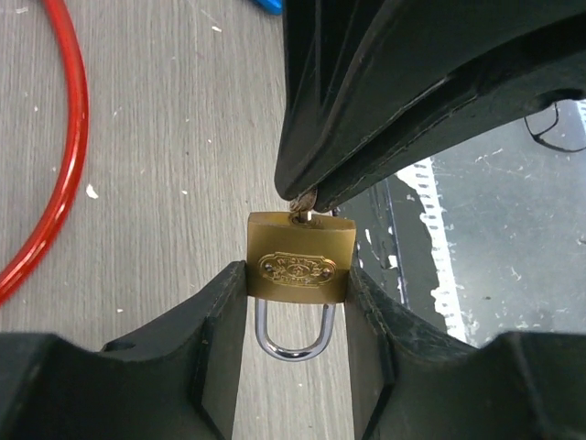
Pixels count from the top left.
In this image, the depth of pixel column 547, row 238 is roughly 47.4 centimetres.
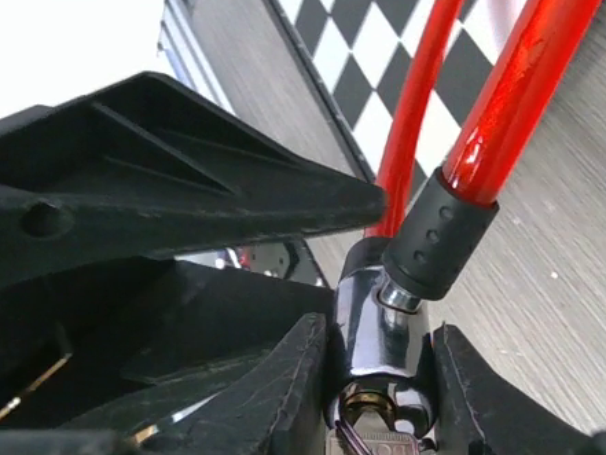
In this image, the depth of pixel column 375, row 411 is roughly 11.8 centimetres.
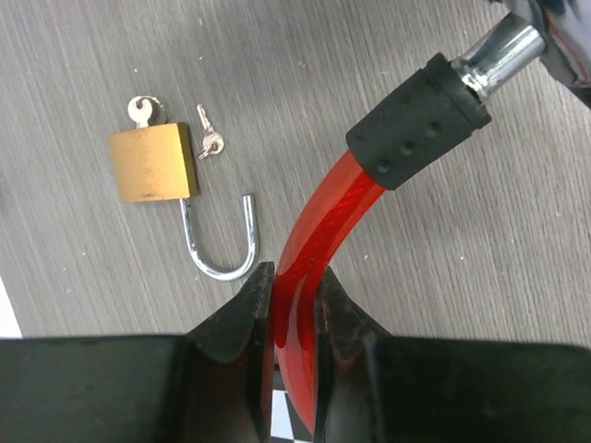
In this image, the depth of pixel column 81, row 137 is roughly 32.0 centimetres.
